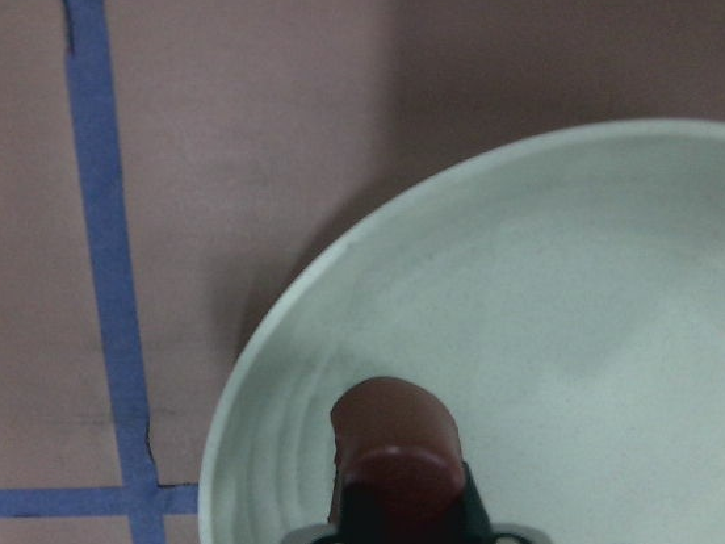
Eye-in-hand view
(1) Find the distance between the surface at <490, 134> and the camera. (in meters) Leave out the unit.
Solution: 0.146
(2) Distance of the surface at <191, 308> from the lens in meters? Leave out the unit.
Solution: 0.157
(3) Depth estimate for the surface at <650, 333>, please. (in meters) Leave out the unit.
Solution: 0.161
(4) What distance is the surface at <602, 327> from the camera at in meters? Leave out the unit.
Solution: 0.160
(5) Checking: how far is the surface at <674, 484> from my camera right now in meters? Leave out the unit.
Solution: 0.177
